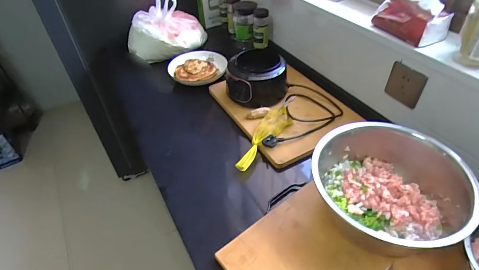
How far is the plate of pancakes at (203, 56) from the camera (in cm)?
104.9
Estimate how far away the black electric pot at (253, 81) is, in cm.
89.4
